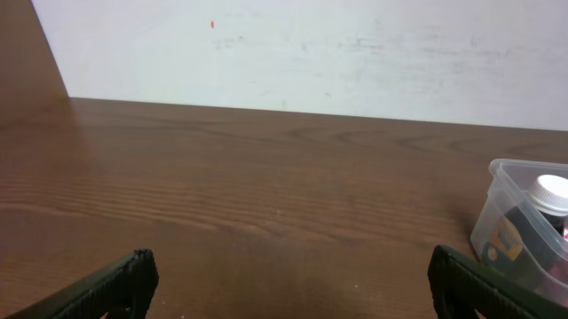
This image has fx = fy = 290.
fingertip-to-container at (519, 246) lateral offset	right by 0.198 metres
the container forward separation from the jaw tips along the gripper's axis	0.114 metres
